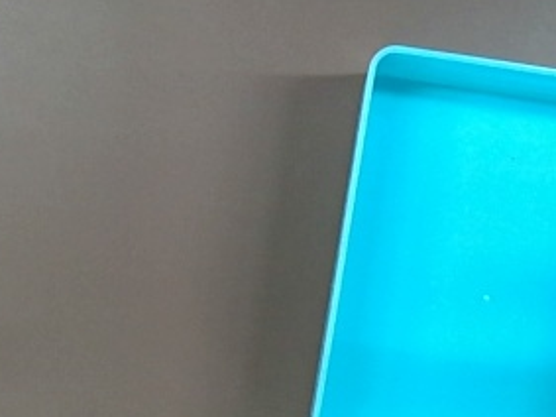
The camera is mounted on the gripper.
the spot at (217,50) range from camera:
53.9 centimeters.
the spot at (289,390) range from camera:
57.0 centimeters.
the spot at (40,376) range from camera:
56.8 centimeters.
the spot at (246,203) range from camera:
55.2 centimeters.
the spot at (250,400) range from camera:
57.1 centimeters.
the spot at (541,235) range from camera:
55.3 centimeters.
